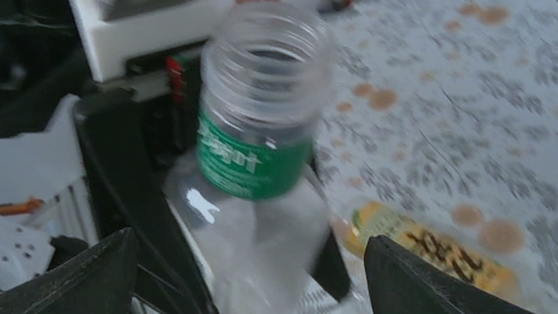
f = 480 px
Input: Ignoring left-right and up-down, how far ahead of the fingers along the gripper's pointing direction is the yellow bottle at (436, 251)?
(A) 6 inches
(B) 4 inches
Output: A
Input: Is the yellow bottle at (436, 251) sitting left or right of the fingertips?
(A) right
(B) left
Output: A
